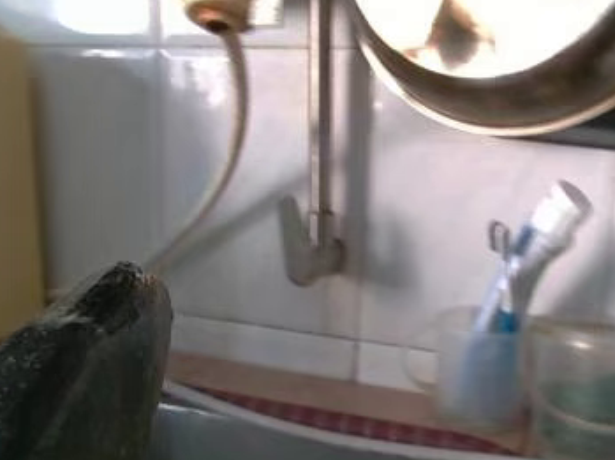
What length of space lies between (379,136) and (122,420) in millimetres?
488

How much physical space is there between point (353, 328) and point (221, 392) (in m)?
0.119

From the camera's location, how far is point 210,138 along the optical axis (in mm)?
608

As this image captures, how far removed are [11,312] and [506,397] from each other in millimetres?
424

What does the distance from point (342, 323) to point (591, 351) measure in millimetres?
227

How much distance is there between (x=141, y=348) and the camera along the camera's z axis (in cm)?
8.8

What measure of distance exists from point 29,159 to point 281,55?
251 millimetres

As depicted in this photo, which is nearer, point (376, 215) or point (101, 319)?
point (101, 319)

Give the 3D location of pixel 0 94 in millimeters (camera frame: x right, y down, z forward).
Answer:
(-255, -113, 605)

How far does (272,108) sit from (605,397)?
0.334 meters

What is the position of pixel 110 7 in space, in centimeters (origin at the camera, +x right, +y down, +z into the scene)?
(-17.0, -19.2, 62.7)

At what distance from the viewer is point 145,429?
89mm

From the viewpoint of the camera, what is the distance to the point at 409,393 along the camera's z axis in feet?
1.846

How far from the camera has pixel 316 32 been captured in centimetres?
53.1

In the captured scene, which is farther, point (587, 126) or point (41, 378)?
point (587, 126)

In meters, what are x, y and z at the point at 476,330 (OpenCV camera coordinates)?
(0.117, 0.070, 0.482)

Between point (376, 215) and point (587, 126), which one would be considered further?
point (376, 215)

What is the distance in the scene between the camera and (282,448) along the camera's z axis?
0.521 meters

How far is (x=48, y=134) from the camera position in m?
0.666

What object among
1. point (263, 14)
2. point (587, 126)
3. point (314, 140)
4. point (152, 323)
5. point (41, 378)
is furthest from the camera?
point (314, 140)

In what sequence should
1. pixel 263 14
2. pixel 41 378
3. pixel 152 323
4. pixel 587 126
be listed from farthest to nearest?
pixel 587 126
pixel 263 14
pixel 152 323
pixel 41 378

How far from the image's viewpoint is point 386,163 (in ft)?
1.818

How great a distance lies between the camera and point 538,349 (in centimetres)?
43.5
